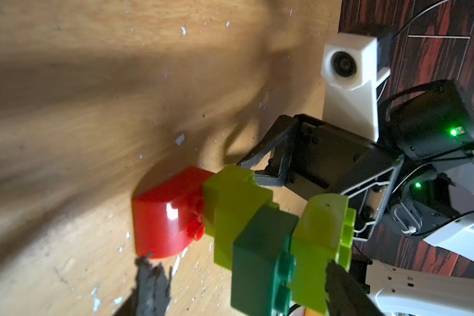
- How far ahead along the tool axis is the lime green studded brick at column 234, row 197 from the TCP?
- 46 millimetres
